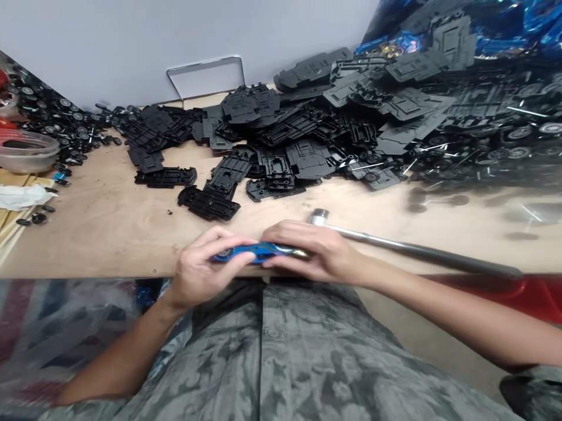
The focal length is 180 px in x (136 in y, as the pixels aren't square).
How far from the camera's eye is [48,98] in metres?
0.297

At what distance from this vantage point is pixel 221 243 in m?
0.207

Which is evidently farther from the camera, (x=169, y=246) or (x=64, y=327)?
(x=64, y=327)

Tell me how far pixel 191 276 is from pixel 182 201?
18.3 centimetres

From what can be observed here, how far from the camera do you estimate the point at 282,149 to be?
0.326 meters

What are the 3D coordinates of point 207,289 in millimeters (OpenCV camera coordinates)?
(-82, 117, 189)

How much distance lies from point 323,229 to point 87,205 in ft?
1.440

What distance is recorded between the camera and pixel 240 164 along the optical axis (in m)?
0.318

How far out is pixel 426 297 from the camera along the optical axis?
23.5 centimetres

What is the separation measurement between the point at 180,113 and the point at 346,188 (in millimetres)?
404

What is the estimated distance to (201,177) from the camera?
32.4 cm

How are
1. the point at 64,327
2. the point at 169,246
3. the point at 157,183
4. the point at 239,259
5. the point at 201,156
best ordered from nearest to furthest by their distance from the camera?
the point at 239,259, the point at 169,246, the point at 157,183, the point at 201,156, the point at 64,327

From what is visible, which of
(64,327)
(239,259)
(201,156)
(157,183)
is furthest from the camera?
(64,327)

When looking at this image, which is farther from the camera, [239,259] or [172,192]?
[172,192]

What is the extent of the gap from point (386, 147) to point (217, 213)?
0.960 feet

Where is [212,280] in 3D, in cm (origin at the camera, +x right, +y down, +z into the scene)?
(-7.7, 10.5, 19.4)

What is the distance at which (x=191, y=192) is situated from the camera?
301 millimetres

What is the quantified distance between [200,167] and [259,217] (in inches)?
6.91

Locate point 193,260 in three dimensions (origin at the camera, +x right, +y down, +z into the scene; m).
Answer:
(-0.098, 0.076, 0.189)

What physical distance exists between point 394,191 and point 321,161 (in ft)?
0.453

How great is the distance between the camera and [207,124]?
315 millimetres

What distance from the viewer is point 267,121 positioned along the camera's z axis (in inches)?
12.37

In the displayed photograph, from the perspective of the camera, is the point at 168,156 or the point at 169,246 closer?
the point at 169,246
